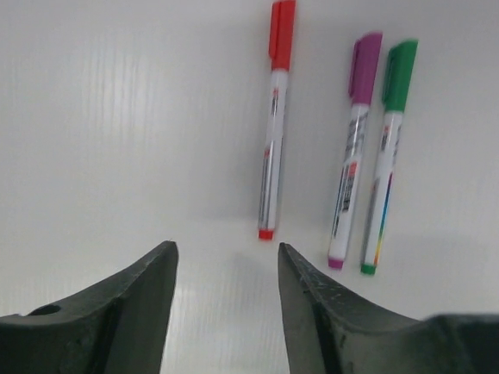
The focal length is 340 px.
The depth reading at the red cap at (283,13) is 19.2 centimeters.
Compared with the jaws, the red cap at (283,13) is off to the right.
